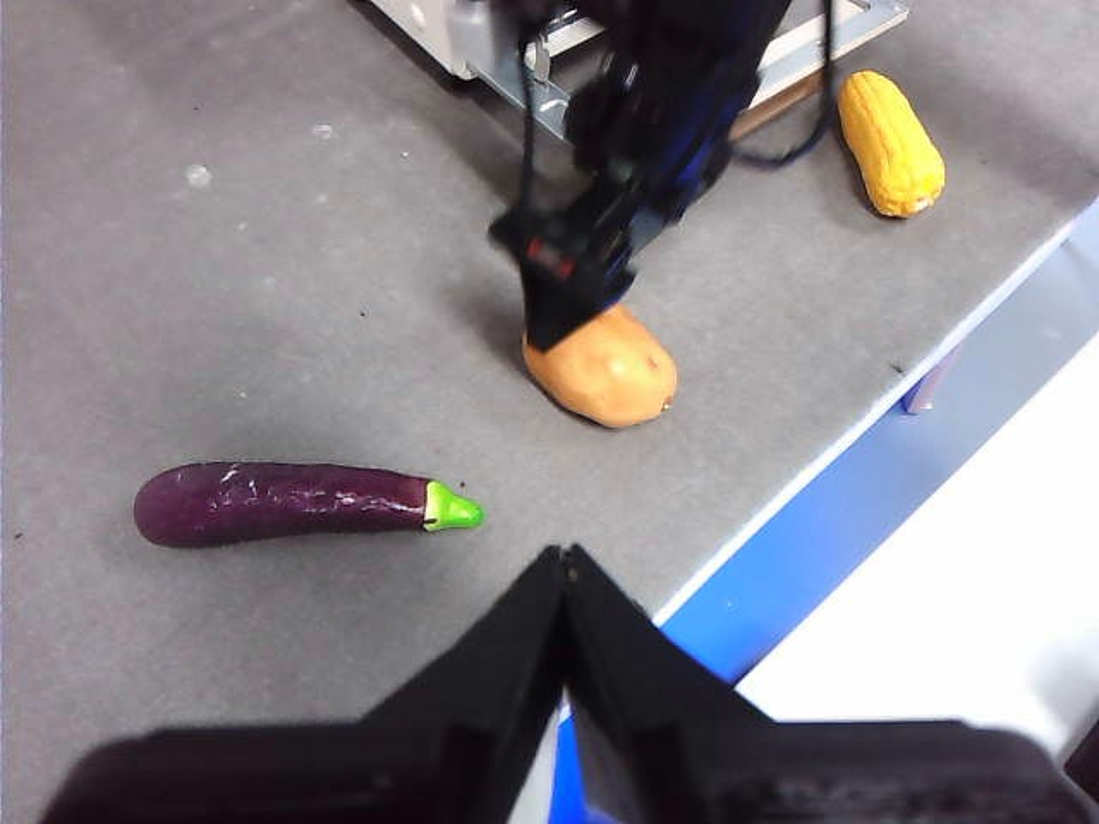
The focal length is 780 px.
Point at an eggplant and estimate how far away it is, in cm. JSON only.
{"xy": [196, 505], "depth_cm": 37.7}
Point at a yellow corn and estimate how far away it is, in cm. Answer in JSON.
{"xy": [898, 158], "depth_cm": 50.2}
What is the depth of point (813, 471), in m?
0.43
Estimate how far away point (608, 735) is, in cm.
8.3
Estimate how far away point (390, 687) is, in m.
0.38
